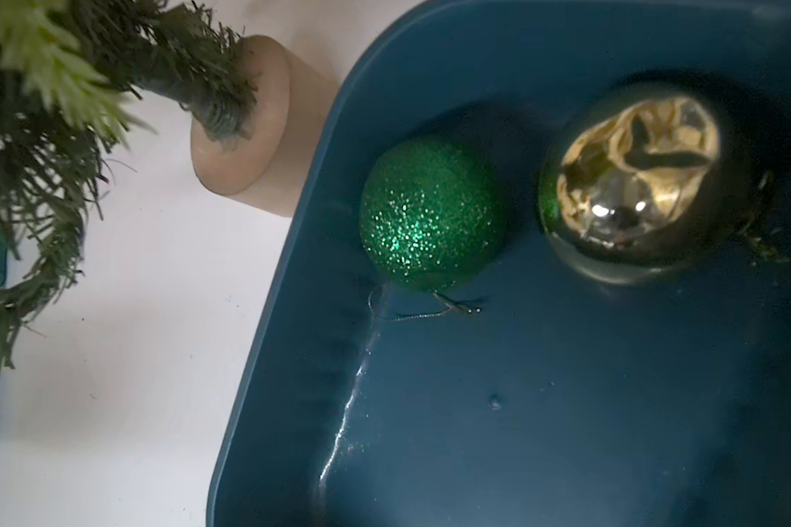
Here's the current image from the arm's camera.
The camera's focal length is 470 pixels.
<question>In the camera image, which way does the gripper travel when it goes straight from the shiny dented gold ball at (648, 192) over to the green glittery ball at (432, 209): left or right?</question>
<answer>Left.</answer>
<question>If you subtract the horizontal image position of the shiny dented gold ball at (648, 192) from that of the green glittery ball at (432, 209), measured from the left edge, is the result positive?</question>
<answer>No.</answer>
